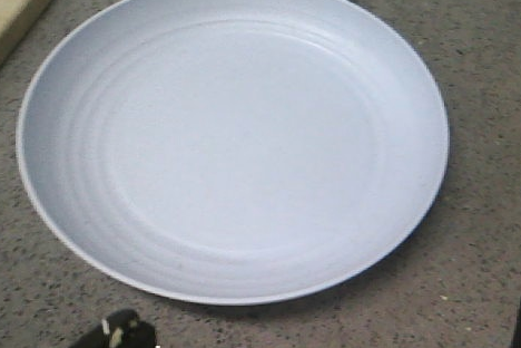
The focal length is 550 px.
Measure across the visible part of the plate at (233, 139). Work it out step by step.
True size ≈ 22.1 cm
Opposite edges: (17, 151), (447, 132)
Size in pixels = sqrt((447 - 17)^2 + (151 - 132)^2) = 430 px
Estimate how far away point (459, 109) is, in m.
0.350
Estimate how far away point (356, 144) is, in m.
0.322
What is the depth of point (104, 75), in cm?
32.8
